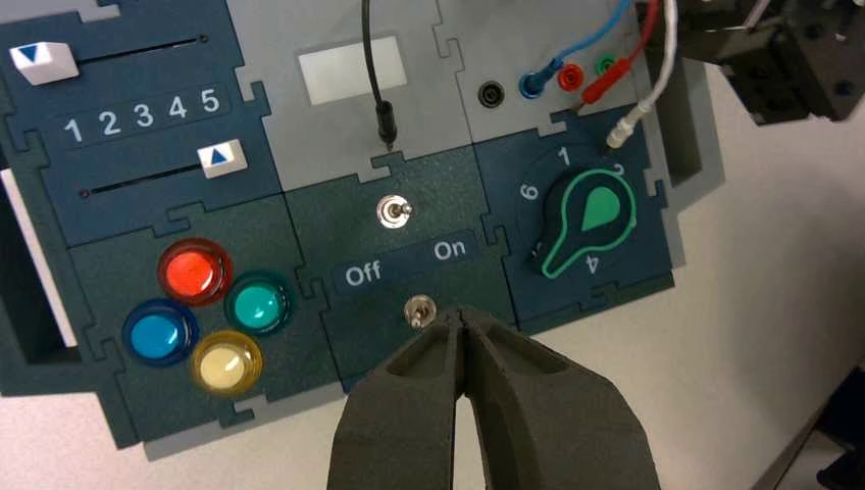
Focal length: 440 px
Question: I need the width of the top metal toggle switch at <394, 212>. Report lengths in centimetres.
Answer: 1.8

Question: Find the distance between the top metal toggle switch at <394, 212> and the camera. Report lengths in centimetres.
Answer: 22.8

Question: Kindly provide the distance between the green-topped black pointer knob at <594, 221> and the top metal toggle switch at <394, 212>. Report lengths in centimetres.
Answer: 10.3

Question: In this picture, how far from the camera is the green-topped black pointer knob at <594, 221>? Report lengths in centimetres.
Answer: 22.6

